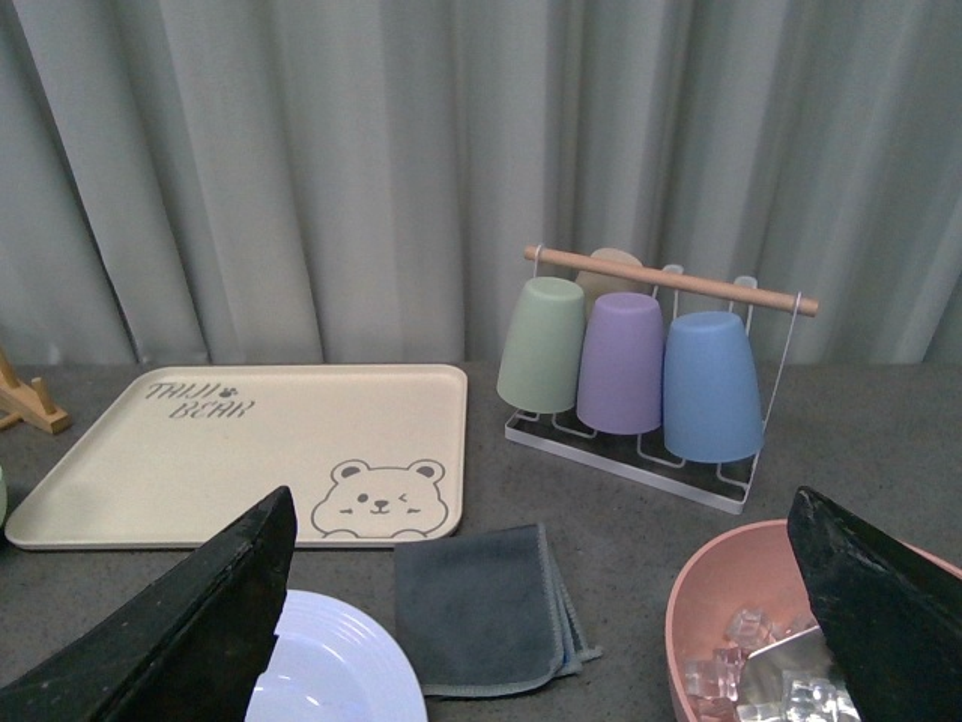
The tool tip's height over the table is 11.7 inches.
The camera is 14.5 inches above the table.
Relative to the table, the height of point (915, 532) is 0.0 inches.
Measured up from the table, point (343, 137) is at 10.5 inches.
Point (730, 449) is 2.9 inches above the table.
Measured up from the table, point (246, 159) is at 9.8 inches.
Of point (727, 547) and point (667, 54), point (727, 547) is lower.
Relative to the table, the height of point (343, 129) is 10.8 inches.
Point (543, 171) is 9.0 inches above the table.
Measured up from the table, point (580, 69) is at 12.7 inches.
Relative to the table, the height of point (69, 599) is 0.0 inches.
